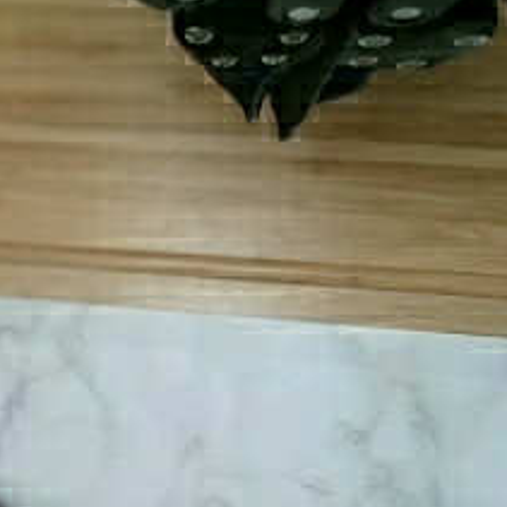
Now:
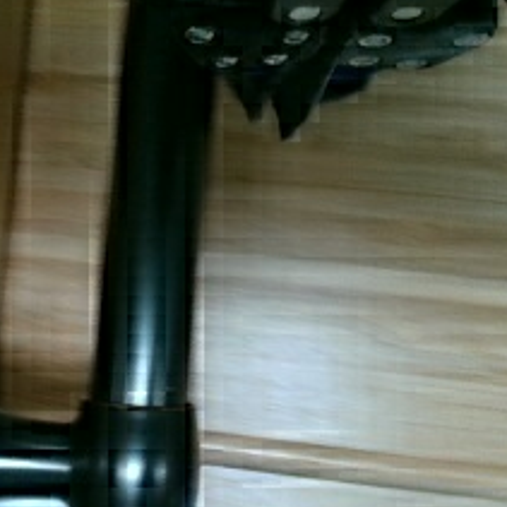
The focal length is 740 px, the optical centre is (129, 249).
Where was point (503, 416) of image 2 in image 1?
[108, 217]
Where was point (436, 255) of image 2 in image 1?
[63, 110]
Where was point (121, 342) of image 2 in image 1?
out of view
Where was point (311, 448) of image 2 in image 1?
out of view
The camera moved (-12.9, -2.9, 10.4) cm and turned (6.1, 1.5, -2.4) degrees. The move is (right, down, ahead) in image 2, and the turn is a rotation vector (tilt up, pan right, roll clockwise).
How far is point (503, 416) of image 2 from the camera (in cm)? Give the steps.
Same point in image 1: (108, 217)
Lens distortion: small
Without the rotation = (108, 217) rotated by (-6.1, -1.5, 2.4) degrees = (88, 295)
Disparity in x = 88 − 503 = -415 px
Pixels from centre = 88 − 129 = -41 px
Depth = (focal length × move right − pixels from centre × move ahead) ÷ disparity = (740 × (-12.9) − (-41) × 10.4) ÷ (-415) = (-9546 − (-426.4)) ÷ (-415) = -9119.6 ÷ (-415) = 22.0 cm
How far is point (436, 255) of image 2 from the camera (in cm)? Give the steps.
Same point in image 1: (63, 110)
Lens distortion: small
Without the rotation = (63, 110) rotated by (-6.1, -1.5, 2.4) degrees = (49, 187)
Disparity in x = 49 − 436 = -387 px
Pixels from centre = 49 − 129 = -80 px
Depth = (focal length × move right − pixels from centre × move ahead) ÷ disparity = (740 × (-12.9) − (-80) × 10.4) ÷ (-387) = (-9546 − (-832)) ÷ (-387) = -8714 ÷ (-387) = 22.5 cm
